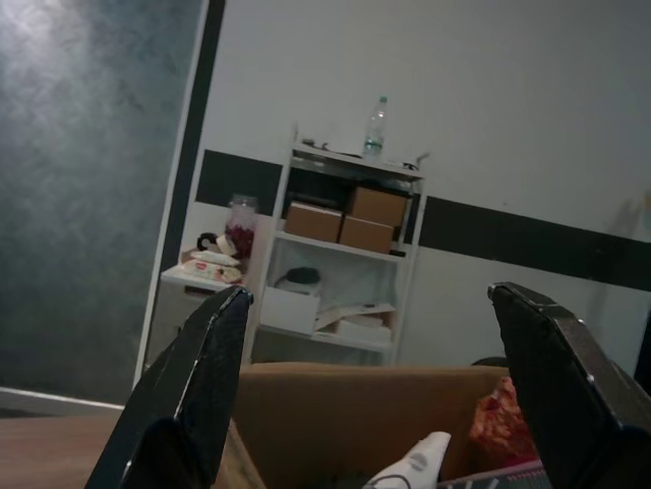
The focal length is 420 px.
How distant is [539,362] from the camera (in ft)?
0.277

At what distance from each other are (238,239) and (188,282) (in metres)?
0.293

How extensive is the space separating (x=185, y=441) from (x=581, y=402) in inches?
2.65

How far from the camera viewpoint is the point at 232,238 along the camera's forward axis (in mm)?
1560

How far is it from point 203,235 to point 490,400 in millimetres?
1259

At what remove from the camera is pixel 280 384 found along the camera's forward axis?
1.393 ft

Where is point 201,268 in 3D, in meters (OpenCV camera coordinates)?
(-0.431, 0.089, 1.406)

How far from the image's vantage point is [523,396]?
90mm

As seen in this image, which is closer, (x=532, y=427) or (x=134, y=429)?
(x=134, y=429)

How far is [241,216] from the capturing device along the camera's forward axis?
1.602m

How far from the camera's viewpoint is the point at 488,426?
492 mm

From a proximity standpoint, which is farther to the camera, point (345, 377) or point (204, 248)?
point (204, 248)

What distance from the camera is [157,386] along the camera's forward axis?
69mm

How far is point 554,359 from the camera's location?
7.9cm

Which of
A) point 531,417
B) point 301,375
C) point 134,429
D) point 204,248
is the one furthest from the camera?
point 204,248

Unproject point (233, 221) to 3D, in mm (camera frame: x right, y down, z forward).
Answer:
(-366, -80, 1591)

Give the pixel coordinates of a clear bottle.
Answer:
[375,127]

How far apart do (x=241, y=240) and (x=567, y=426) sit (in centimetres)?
154.9
